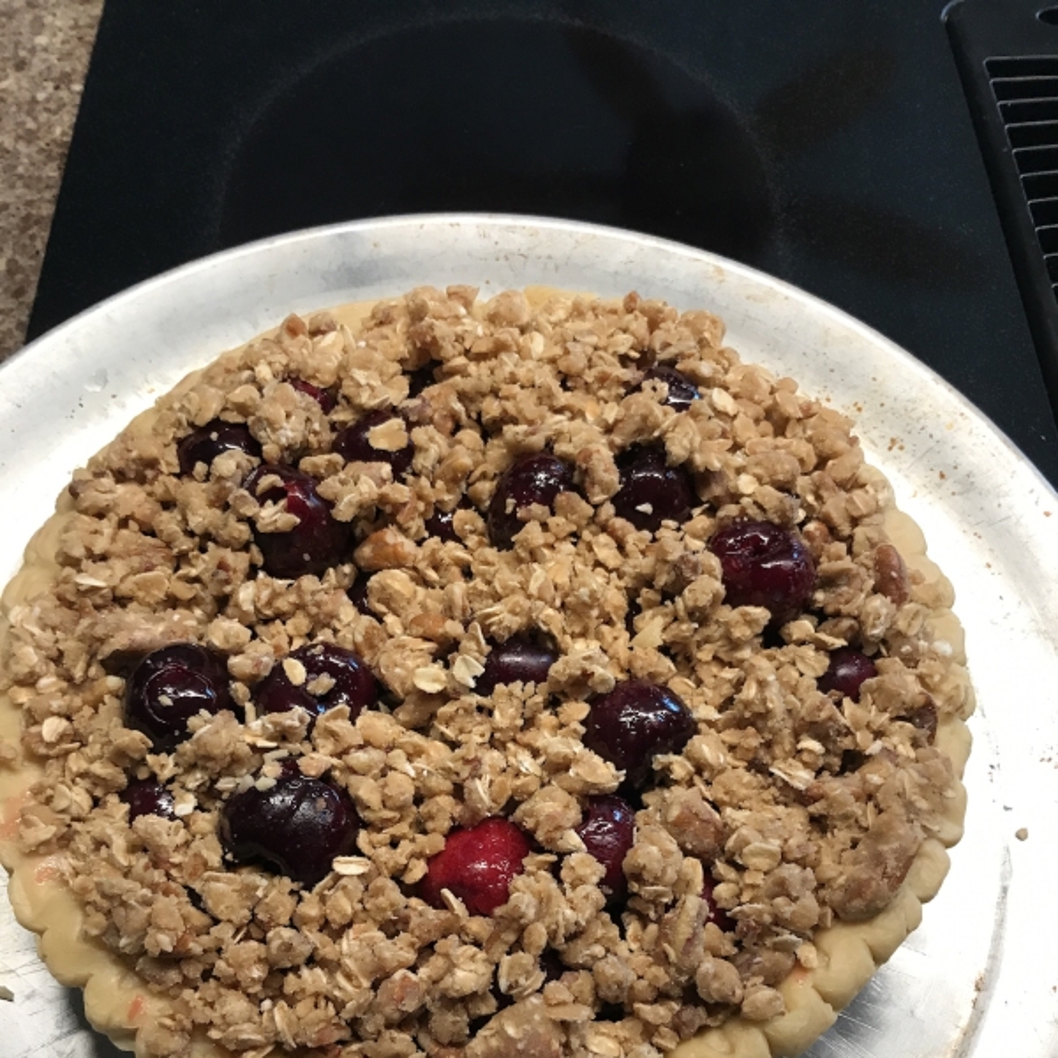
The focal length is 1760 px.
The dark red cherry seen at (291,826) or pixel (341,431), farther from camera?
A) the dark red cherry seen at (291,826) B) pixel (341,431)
B) pixel (341,431)

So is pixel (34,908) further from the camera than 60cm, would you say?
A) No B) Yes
A) No

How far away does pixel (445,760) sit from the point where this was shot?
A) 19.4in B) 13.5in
B) 13.5in

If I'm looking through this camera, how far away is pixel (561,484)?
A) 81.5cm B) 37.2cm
B) 37.2cm

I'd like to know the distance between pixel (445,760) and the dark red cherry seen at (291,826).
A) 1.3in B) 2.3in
A) 1.3in

